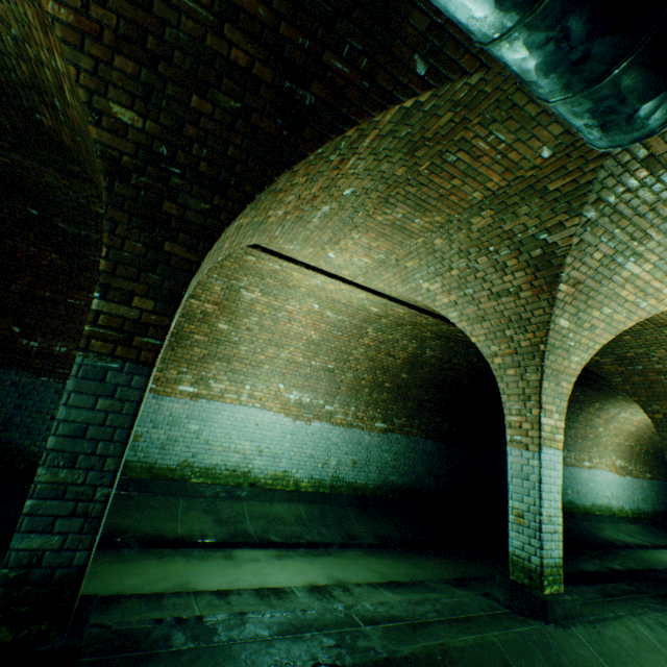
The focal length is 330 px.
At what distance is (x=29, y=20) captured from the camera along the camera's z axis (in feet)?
7.36

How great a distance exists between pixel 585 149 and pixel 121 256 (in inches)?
155

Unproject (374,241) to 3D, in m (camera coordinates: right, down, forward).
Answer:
(0.60, -1.35, 4.88)

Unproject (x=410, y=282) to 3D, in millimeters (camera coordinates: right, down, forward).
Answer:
(1277, -842, 5559)

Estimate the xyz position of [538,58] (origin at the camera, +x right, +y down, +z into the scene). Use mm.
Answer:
(948, -1271, 1544)

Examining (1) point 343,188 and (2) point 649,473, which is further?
(2) point 649,473

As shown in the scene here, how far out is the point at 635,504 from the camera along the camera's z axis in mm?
14383

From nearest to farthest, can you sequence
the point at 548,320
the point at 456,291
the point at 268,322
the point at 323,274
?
the point at 548,320
the point at 456,291
the point at 323,274
the point at 268,322

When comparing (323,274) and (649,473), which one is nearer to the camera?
(323,274)

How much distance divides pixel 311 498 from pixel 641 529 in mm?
14694

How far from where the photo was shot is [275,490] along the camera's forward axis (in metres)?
7.43

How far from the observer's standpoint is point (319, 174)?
10.3 ft

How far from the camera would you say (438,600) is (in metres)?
3.80

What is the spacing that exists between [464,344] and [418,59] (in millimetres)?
7015

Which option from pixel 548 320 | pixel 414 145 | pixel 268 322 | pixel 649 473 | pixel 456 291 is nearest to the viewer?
pixel 414 145

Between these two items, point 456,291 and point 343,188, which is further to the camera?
point 456,291

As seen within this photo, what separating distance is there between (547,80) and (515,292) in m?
3.17

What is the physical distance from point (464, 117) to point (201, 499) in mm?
7364

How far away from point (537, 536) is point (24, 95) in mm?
7246

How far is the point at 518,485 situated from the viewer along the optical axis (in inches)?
174

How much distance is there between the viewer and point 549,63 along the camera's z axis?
61.0 inches

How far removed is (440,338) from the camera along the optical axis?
27.8 ft

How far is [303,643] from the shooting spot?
266 cm
